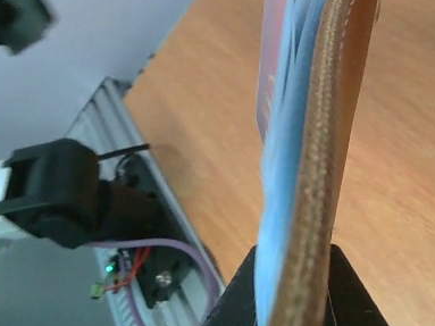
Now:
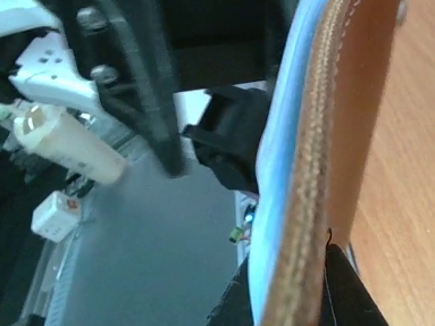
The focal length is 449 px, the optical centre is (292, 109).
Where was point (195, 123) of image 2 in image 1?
[1, 198]
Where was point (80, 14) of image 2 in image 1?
moved
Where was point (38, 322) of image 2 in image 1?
out of view
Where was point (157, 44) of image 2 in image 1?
moved
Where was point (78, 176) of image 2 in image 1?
out of view
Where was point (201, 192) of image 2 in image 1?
[64, 265]
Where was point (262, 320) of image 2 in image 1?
on the gripper
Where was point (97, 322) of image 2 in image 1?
out of view
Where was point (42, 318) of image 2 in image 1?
out of view
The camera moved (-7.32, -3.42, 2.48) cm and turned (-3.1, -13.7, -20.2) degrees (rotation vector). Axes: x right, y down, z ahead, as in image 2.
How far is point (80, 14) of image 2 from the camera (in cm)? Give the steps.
Same point in image 1: it moved, so can't triangulate
Estimated depth ≈ 14.2 cm
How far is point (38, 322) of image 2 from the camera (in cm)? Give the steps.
Same point in image 1: out of view, so can't triangulate
Estimated depth ≈ 65.8 cm
